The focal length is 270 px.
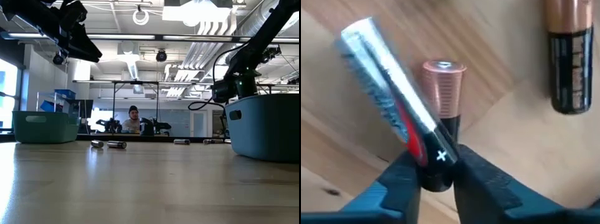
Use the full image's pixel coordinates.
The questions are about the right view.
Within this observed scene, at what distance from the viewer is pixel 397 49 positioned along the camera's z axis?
0.289ft

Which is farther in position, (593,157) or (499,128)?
(593,157)

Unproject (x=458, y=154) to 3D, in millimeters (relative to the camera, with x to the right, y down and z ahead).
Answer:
(2, 15, 95)

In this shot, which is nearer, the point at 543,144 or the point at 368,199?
the point at 368,199

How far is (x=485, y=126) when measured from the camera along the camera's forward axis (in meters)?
0.116

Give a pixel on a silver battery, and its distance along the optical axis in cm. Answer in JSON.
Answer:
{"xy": [384, 94], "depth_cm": 7.7}

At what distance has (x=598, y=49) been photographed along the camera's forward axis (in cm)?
11.7

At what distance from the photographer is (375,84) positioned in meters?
0.076

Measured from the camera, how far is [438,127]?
8.5cm

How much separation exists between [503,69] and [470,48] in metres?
0.017

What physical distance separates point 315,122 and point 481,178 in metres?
0.059

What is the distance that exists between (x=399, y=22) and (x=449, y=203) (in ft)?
0.286

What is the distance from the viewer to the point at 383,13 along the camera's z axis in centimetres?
8.2

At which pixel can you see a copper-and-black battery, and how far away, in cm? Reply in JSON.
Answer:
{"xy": [439, 118], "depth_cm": 8.9}

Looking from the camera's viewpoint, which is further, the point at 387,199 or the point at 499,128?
the point at 499,128

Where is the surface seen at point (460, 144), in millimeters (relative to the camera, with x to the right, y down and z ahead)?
(3, 13, 106)

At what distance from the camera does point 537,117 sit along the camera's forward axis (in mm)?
123

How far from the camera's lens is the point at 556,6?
0.097m

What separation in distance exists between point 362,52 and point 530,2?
0.061 meters
